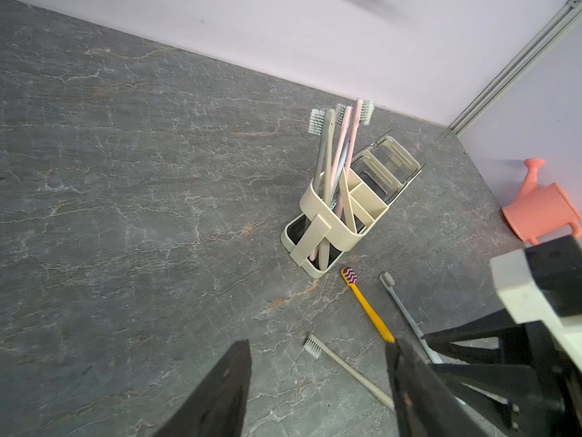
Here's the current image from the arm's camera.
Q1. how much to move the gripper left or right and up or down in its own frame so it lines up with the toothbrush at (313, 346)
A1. 2mm left, 171mm down

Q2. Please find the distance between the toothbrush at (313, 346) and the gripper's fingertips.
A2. Roughly 214mm

